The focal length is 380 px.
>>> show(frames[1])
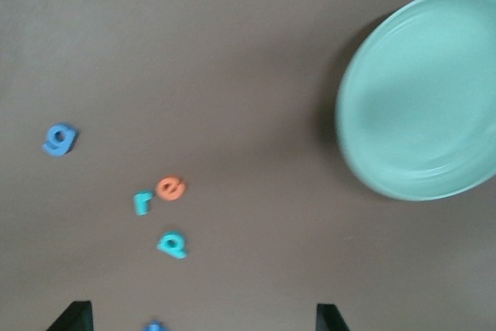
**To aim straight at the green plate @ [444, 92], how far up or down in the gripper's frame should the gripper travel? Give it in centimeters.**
11.3 cm up.

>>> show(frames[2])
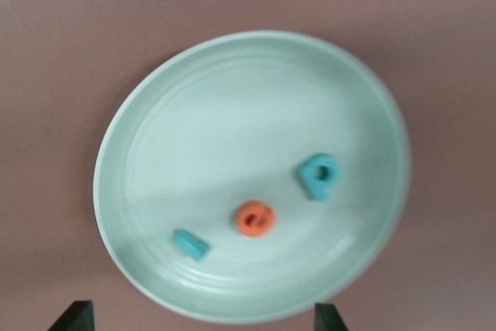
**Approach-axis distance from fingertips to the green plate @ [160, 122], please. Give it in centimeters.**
About 8.1 cm.

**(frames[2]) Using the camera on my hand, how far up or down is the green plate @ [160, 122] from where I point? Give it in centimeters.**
8.2 cm up.

